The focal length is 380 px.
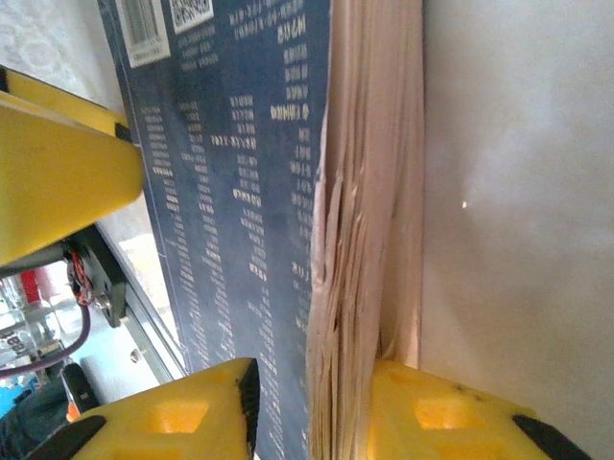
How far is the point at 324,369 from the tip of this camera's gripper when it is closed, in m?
0.010

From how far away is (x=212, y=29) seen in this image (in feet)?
0.303

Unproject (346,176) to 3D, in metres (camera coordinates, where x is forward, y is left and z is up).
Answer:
(0.071, -0.007, 0.011)

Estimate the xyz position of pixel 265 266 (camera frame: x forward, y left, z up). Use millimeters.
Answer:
(104, 12, -9)

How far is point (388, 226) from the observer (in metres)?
0.075

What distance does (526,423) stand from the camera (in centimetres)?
6.1

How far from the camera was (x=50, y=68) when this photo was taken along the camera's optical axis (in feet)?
0.775

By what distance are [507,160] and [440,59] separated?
21 millimetres

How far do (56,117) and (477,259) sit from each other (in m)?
0.096

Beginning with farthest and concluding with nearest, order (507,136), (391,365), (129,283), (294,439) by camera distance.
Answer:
(129,283)
(294,439)
(391,365)
(507,136)

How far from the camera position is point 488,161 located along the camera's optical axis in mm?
66

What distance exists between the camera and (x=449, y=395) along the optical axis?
0.071 metres

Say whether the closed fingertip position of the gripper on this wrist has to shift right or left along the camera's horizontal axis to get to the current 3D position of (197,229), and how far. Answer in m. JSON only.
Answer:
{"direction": "left", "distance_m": 0.040}

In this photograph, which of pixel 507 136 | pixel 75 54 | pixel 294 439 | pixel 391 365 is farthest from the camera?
pixel 75 54

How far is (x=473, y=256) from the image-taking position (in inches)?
2.87

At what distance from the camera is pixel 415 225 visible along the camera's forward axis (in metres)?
0.078

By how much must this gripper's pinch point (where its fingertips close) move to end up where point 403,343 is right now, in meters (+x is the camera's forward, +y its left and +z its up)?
(-0.006, -0.022, 0.010)

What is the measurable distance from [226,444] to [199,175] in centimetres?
8.2

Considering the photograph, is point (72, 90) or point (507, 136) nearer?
point (507, 136)

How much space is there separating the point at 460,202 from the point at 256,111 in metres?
0.049

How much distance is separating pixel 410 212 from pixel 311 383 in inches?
1.86

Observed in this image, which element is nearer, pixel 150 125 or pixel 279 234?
pixel 279 234

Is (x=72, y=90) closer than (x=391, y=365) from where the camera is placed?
No

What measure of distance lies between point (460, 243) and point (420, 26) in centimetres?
4.1

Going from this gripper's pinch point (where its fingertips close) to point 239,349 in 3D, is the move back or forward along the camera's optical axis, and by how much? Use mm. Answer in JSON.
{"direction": "forward", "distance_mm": 40}

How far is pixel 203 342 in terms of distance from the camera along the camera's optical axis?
16.0cm

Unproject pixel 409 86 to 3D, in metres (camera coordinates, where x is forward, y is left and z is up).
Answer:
(0.068, -0.019, 0.027)
